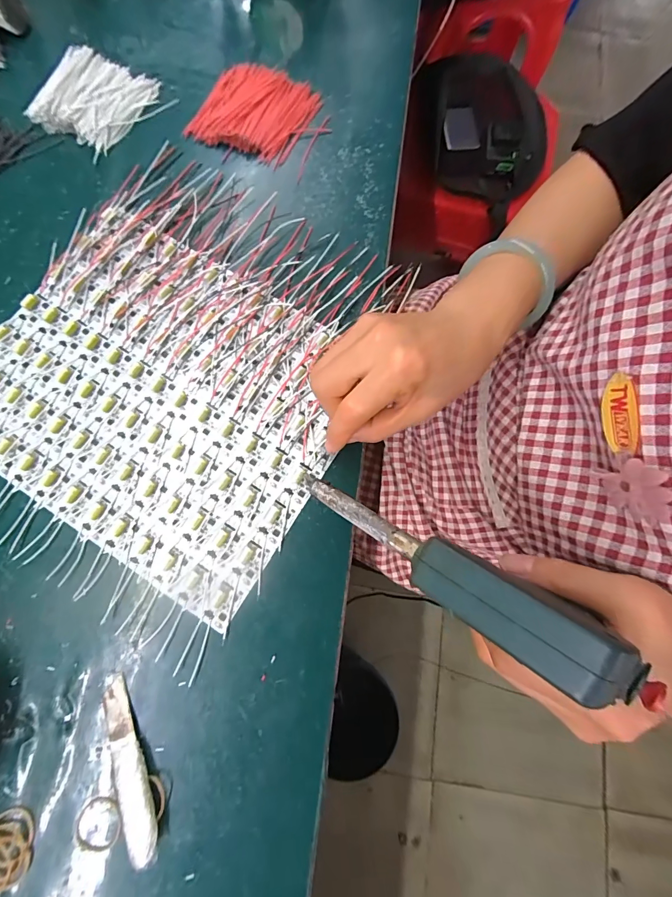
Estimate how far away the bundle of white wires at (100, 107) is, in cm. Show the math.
Opposite edges: (47, 78), (138, 121)
Physical size ≈ 9.6 cm
Size in pixels = sqrt((138 - 47)^2 + (121 - 78)^2) = 101 px
Focal length ≈ 380 px
Distance = focal length * physical size / size in pixels = 380 * 9.6 / 101 = 36.1 cm
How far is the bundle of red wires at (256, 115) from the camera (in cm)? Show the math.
Opposite edges: (208, 94), (328, 132)
Physical size ≈ 12.0 cm
Size in pixels = sqrt((328 - 208)^2 + (132 - 94)^2) = 126 px
Distance = focal length * physical size / size in pixels = 380 * 12.0 / 126 = 36.2 cm
